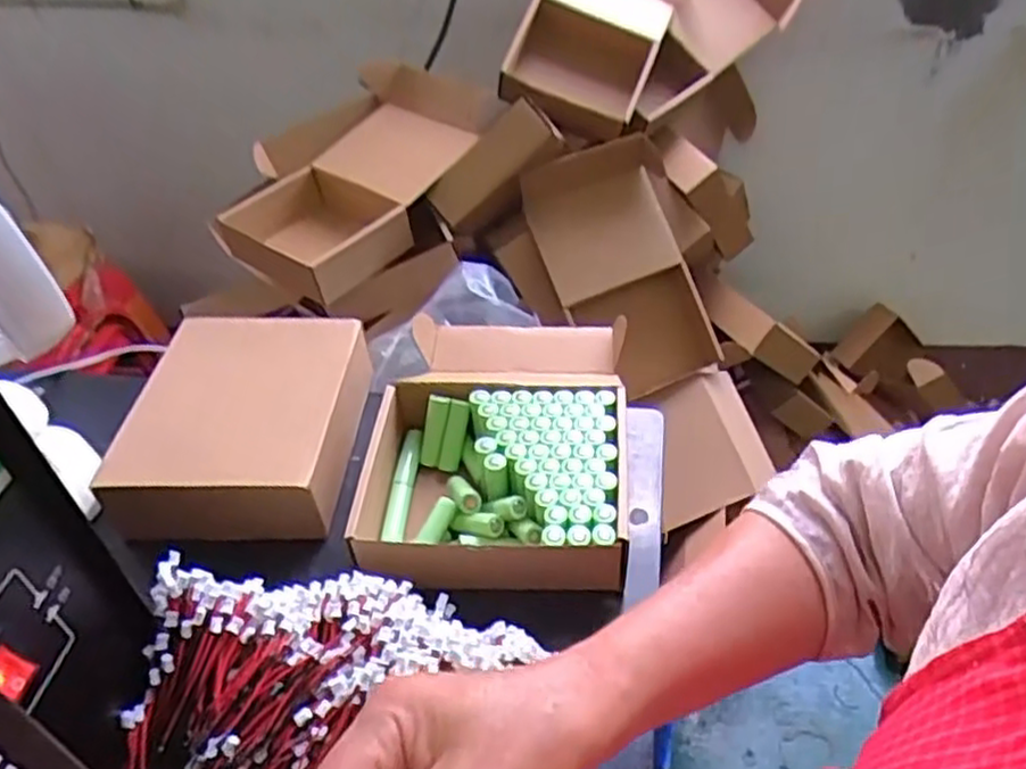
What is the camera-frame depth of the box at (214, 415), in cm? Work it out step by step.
Edge pixels: (114, 436), (356, 435)
Actual span across the line of sight ≈ 16.7 cm
Span in the image = sqrt((356 - 114)^2 + (436 - 435)^2) = 242 px
Focal length ≈ 800 px
Depth = focal length * actual span / span in the image = 800 * 16.7 / 242 = 55.2 cm
